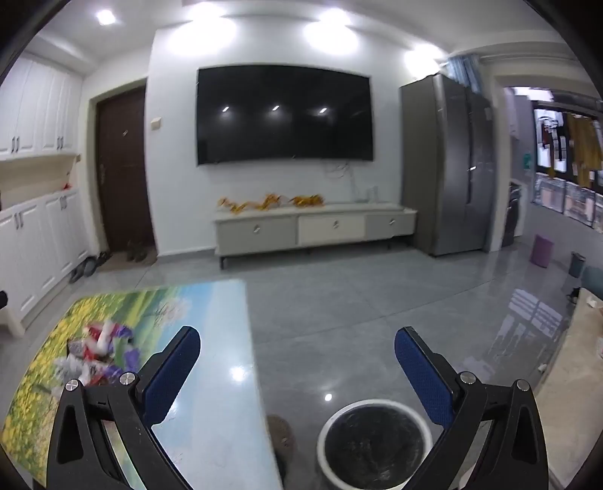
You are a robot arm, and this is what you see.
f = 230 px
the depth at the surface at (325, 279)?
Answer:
Approximately 1592mm.
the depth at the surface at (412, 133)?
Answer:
Approximately 1790mm.
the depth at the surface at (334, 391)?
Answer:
Approximately 770mm.
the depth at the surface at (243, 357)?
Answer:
Approximately 352mm.
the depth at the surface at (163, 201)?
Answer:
Approximately 1691mm.
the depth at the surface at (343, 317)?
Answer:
Approximately 1206mm.
